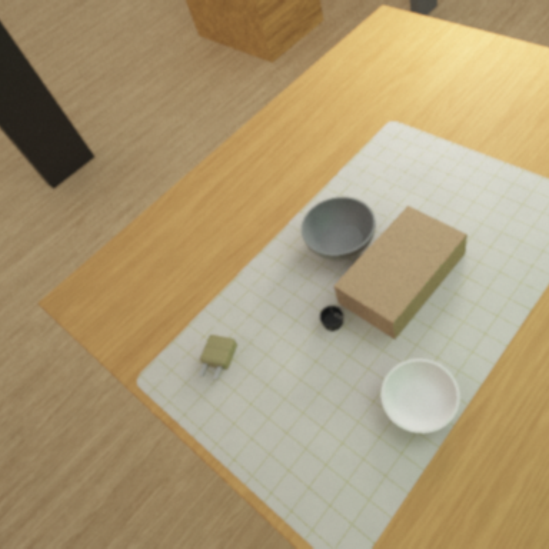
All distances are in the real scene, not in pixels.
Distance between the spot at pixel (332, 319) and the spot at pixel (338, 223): 16.7 cm
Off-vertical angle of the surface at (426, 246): 90°
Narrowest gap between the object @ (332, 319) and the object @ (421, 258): 1.0 cm
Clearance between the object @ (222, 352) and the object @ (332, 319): 12.0 cm
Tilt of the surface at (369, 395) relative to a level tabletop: 0°
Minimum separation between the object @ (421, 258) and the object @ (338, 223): 0.9 cm
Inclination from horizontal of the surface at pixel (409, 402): 1°
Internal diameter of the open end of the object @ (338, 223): 10.4 cm
